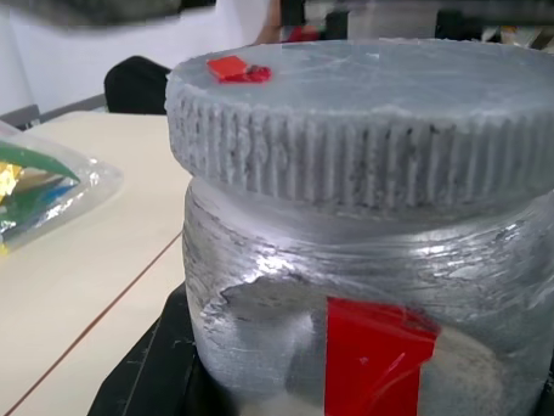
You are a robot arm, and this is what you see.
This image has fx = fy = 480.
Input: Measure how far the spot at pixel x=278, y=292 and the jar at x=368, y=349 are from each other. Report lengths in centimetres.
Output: About 1.2 cm, straight-line.
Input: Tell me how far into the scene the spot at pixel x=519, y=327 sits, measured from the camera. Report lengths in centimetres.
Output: 5.4 cm, roughly.
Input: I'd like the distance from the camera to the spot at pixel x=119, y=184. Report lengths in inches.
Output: 19.1 in from the camera.
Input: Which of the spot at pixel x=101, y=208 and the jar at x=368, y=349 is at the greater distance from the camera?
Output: It's the spot at pixel x=101, y=208.
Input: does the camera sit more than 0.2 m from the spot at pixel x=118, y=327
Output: Yes.
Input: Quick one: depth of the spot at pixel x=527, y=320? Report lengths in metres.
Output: Somewhere near 0.055 m.
